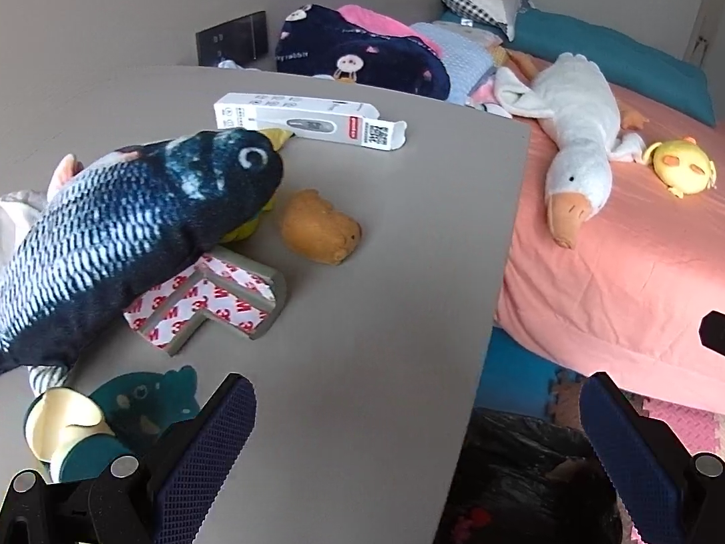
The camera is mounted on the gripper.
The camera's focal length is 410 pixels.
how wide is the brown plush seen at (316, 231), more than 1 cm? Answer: yes
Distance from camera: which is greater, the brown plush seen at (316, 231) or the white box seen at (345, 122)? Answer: It would be the white box.
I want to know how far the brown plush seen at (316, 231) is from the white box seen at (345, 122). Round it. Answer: The distance is about 14 cm.
